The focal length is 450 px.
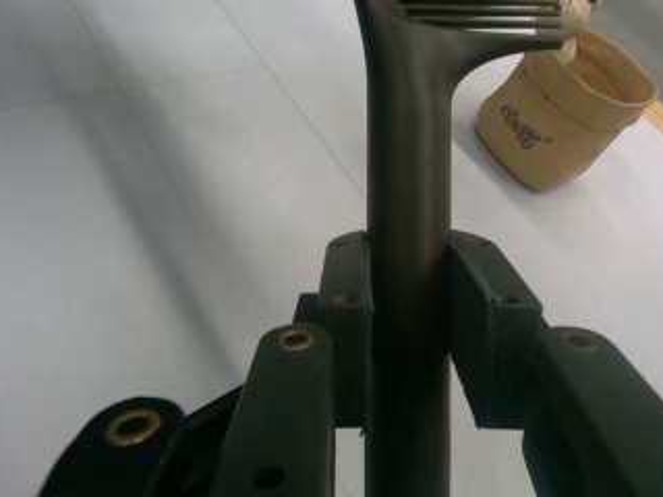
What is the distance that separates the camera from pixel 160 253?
8.44 inches

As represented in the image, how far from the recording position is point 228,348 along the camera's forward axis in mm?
196

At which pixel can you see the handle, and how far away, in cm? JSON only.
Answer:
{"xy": [409, 187], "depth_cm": 8.3}

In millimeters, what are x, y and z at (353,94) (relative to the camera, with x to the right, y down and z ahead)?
(16, -106, 309)

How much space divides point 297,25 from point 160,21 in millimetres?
95

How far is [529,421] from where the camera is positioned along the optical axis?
0.07m

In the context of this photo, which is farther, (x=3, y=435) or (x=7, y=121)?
(x=7, y=121)

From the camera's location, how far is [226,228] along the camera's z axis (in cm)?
22.9

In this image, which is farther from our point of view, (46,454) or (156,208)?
(156,208)

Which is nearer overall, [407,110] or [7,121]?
[407,110]

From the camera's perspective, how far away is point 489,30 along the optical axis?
95 mm

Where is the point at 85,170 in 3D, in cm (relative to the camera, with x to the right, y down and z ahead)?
(-12.0, -3.8, 23.1)

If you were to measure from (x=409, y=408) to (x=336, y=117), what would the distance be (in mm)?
241

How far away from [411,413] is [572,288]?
0.21 m

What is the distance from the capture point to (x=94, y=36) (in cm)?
28.4

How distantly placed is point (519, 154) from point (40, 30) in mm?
298

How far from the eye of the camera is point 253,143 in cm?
26.4

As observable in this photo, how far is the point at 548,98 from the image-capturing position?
0.825ft
